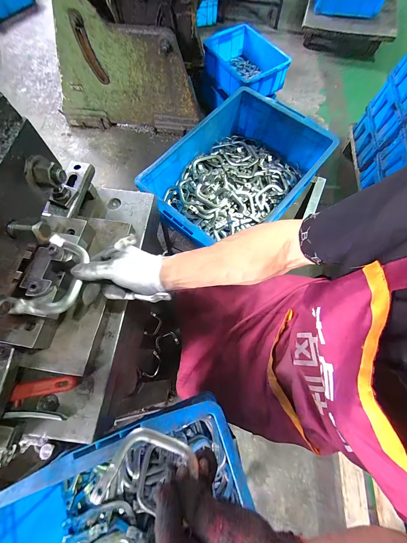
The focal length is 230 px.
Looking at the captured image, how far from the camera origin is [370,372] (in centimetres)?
21.3

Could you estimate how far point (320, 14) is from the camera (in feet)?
3.975

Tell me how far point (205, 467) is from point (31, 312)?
28.4cm

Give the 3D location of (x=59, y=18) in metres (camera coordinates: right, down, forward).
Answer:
(-0.713, -1.256, 1.030)

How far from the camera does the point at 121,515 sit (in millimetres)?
425

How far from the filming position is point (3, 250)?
205mm

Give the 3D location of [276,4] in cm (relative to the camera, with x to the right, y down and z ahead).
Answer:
(54.8, -200.8, 156.5)

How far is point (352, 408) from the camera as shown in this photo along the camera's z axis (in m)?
0.241

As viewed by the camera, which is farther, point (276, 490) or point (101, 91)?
point (101, 91)

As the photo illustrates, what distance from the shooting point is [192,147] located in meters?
0.667

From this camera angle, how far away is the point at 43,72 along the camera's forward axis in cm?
173.3

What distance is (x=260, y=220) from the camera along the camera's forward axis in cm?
66.4

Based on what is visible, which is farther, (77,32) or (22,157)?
(77,32)

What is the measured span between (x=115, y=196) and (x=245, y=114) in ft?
1.701

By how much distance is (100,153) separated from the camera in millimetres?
1527

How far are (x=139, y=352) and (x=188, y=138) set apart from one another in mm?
925

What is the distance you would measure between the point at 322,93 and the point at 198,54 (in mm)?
886

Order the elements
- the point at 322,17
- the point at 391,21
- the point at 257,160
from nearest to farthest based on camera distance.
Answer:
1. the point at 257,160
2. the point at 322,17
3. the point at 391,21

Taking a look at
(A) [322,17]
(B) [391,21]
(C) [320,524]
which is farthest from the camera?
(B) [391,21]

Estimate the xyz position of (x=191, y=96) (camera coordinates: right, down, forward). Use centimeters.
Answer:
(-7.2, -109.1, 133.0)

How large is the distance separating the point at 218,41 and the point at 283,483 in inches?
92.58

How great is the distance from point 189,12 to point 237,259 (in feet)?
4.475

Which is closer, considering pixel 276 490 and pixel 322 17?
pixel 276 490
